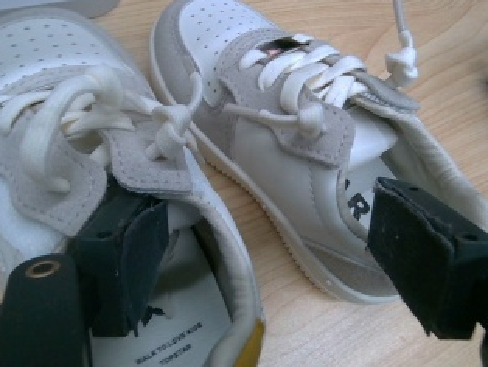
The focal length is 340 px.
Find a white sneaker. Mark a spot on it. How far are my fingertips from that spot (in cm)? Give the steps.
Where the fingertips would meet: pixel (268, 199), depth ≈ 11.2 cm
White sneaker: pixel (306, 128), depth ≈ 11.2 cm
Forward = object depth − fingertip depth = 11.2 − 11.2 = 0.0 cm
Right of the fingertips ≈ 1.3 cm
Down from the fingertips ≈ -2.4 cm
Straight-line distance = √(forward² + right² + down²) = √(0.0² + 1.3² + (-2.4)²) = 2.7 cm
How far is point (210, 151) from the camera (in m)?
0.15
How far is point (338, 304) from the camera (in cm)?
15.8
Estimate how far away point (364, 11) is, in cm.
23.1
